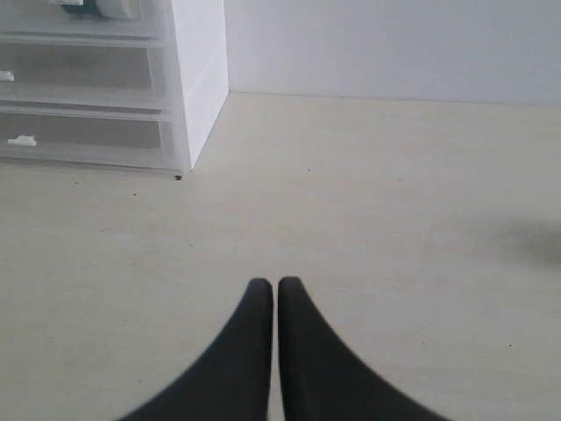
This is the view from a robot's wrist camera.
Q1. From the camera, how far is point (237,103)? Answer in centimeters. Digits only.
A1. 65.3

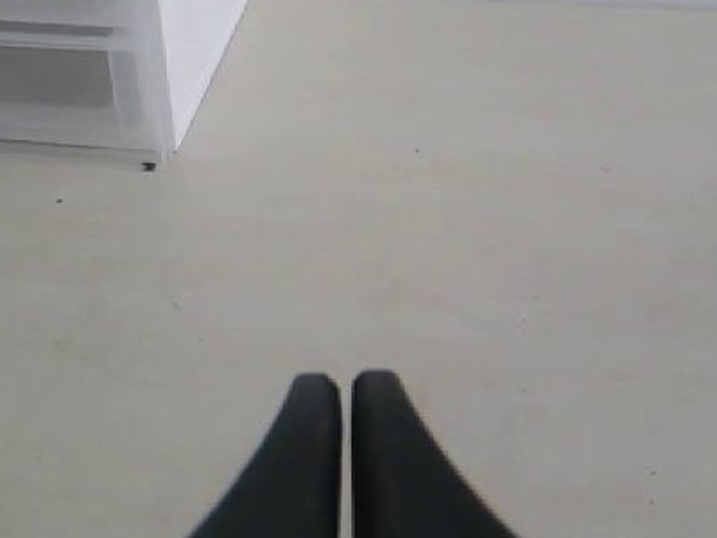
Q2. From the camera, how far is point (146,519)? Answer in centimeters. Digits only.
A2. 31.3

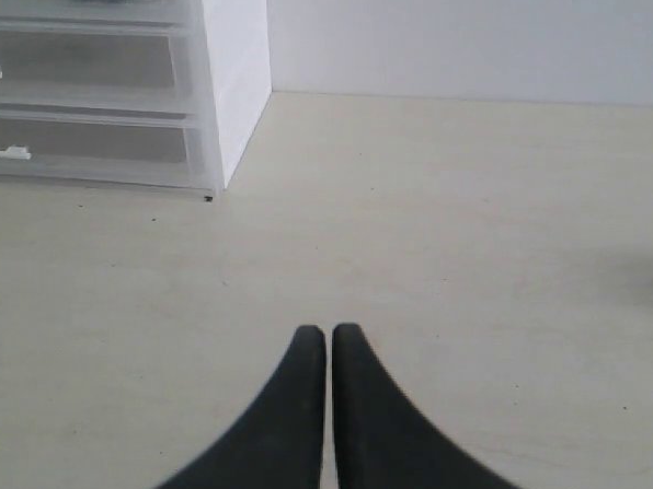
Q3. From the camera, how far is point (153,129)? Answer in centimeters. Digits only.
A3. 45.6

